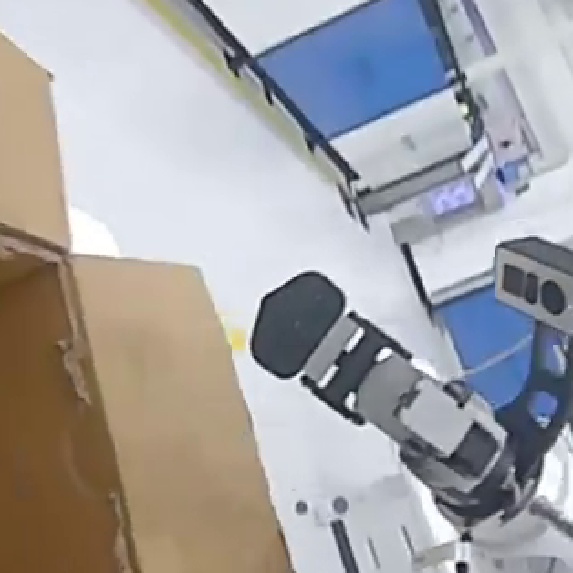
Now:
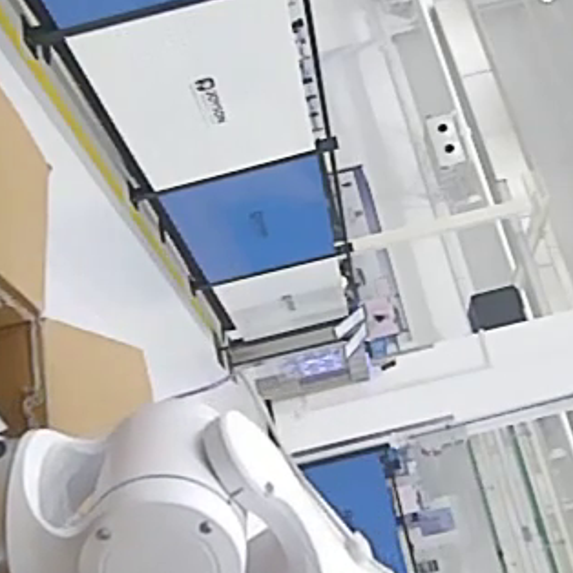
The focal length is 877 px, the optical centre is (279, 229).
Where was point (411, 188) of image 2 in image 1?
[521, 1]
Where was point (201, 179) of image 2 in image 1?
[297, 34]
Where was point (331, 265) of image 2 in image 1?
[446, 98]
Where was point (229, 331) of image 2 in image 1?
[354, 182]
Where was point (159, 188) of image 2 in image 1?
[256, 52]
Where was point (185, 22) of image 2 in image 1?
out of view
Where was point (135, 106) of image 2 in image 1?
out of view
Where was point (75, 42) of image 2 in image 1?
out of view
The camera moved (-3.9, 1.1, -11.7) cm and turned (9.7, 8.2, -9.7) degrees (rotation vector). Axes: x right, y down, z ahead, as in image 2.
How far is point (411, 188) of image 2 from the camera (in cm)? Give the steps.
In image 1: (521, 1)
Lens distortion: small
With the camera's turn undone = (521, 1) rotated by (-9.7, -8.2, 9.7) degrees = (407, 189)
Disparity in x = 407 − 411 = -4 px, too small to triangulate
Depth ≈ 669.8 cm
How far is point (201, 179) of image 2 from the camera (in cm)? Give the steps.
In image 1: (297, 34)
Lens distortion: small
With the camera's turn undone = (297, 34) rotated by (-9.7, -8.2, 9.7) degrees = (192, 180)
Disparity in x = 192 − 201 = -9 px, too small to triangulate
Depth ≈ 448.3 cm
